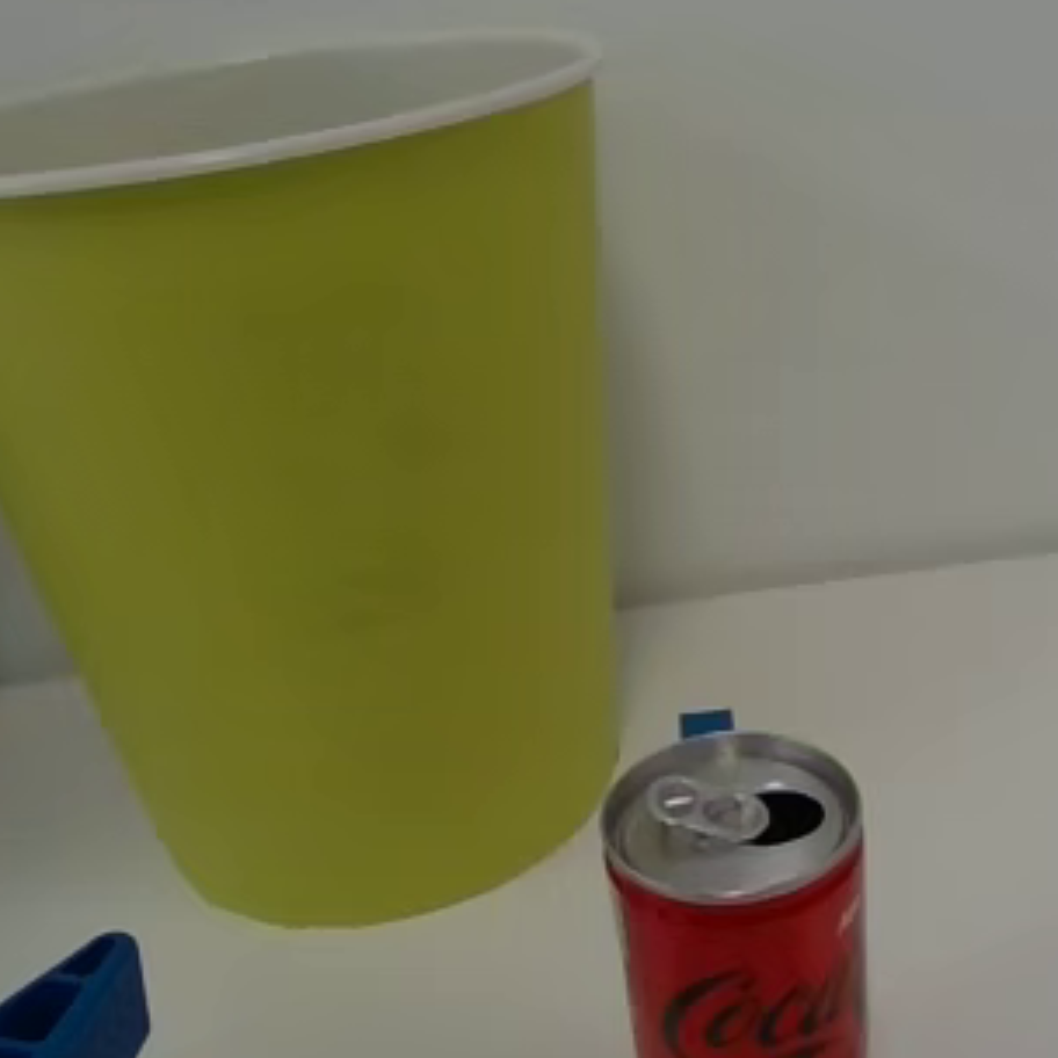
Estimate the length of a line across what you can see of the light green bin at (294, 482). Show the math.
True size ≈ 28.2 cm
Edge pixels: (200, 69), (337, 928)
Apparent size = √((337 - 200)² + (928 - 69)²) = 870 px
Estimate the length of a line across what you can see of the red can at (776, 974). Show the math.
True size ≈ 4.8 cm
Edge pixels: (629, 980), (866, 971)
Apparent size = √((866 - 629)² + (980 - 971)²) = 237 px
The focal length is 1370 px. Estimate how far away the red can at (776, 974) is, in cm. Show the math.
Distance from the camera = focal length × true size / apparent size = 1370 × 4.8 / 237 = 27.7 cm
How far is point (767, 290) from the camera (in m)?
0.51
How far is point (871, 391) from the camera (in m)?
0.53
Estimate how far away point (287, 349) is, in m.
0.31
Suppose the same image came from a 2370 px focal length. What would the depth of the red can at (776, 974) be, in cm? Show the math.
Distance from the camera = focal length × true size / apparent size = 2370 × 4.8 / 237 = 48.0 cm
